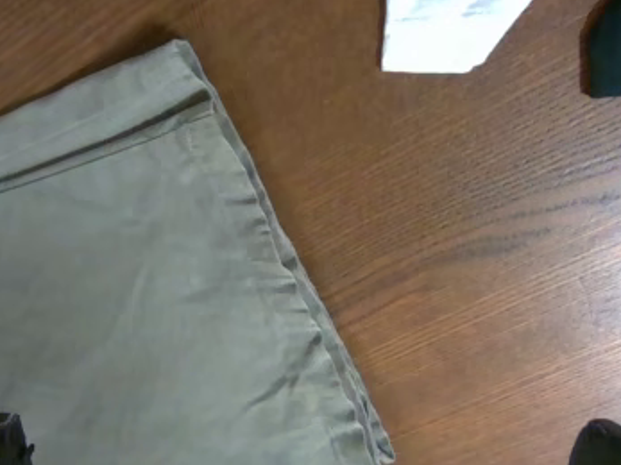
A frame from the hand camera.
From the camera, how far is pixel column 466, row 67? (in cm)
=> Approx. 25.7 cm.
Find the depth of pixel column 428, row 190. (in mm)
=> Approx. 277 mm.
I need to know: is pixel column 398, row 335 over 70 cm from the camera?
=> No.
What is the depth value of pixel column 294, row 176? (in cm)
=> Approx. 28.2 cm.
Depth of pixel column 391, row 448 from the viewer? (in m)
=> Approx. 0.330 m.
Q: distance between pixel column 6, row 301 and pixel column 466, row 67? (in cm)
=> Approx. 27.2 cm.
